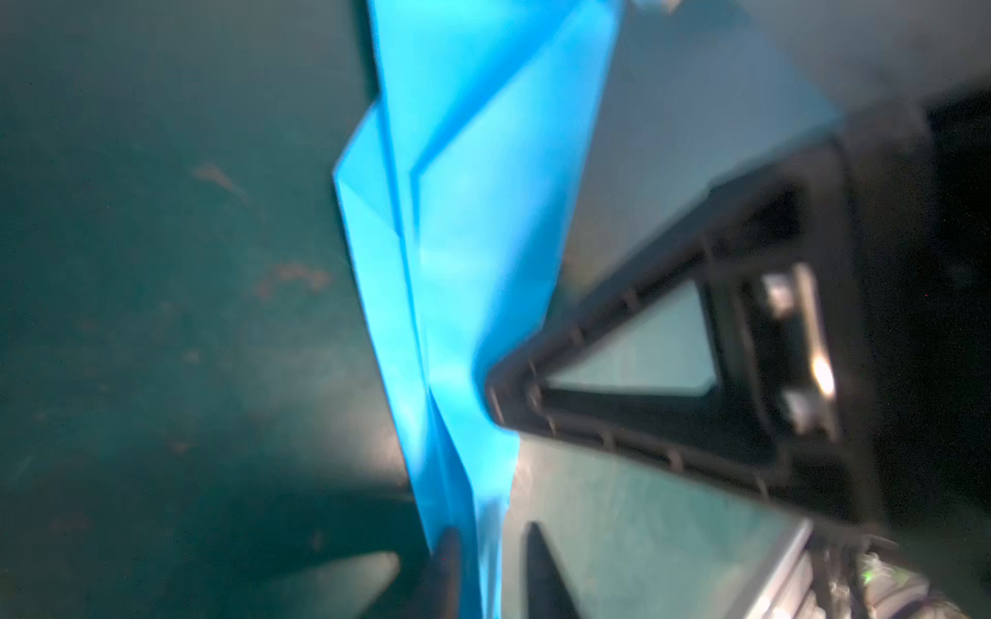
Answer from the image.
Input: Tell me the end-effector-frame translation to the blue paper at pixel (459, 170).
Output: left: 0.8 centimetres, then up: 7.9 centimetres, then forward: 4.2 centimetres
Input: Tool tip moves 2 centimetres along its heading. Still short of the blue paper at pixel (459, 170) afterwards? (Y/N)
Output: Y
